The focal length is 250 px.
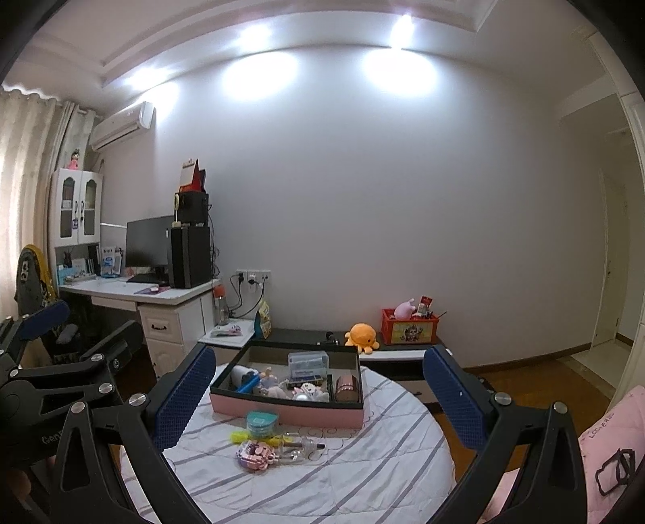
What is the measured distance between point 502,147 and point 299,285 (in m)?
1.87

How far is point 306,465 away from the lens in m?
0.29

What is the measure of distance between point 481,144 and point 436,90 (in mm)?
519

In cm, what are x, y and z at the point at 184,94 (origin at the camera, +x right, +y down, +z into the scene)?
(-111.3, -152.8, 144.7)

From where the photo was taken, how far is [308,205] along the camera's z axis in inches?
59.82

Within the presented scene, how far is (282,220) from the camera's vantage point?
5.077ft

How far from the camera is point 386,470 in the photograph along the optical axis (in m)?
0.27

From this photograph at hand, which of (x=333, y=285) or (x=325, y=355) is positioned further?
(x=333, y=285)

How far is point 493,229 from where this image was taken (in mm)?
1428

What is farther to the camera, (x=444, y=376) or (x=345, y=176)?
(x=345, y=176)

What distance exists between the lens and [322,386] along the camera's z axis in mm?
509

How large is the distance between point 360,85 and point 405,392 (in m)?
1.82

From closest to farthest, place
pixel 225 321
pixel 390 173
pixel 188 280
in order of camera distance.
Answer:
pixel 188 280, pixel 390 173, pixel 225 321

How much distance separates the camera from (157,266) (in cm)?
148.9

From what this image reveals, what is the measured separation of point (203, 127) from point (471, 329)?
98.39 inches

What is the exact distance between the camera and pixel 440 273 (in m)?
1.51

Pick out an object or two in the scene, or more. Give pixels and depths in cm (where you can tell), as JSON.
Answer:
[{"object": "low bench", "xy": [403, 352], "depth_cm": 128.0}, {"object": "striped white cloth", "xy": [363, 483], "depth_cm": 25.0}, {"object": "clear tube", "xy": [301, 445]}, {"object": "teal round tin", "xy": [261, 422], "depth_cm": 33.7}, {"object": "white desk", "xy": [133, 292], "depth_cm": 120.7}, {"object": "pink toy", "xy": [256, 453], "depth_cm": 28.7}]

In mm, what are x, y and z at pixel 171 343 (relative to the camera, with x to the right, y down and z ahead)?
(-800, 369, 1163)
